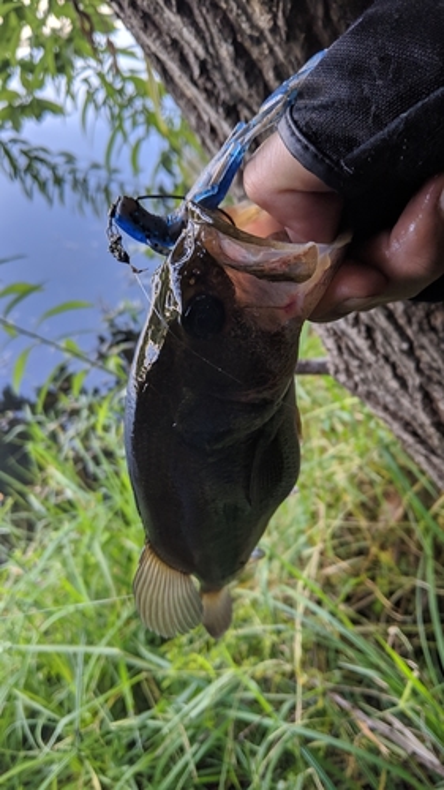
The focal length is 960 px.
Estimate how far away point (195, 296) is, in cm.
34.3
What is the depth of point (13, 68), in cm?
51.8
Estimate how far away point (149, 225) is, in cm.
34.4
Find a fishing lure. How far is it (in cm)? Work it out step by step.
Position in the image: (206, 180)
Endpoints: (114, 256), (324, 52)
Apparent span = sqrt((324 - 114)^2 + (256 - 52)^2) = 293 px
Real span ≈ 10.5 cm
Distance from the camera = focal length * real span / apparent span = 960 * 10.5 / 293 = 34.4 cm
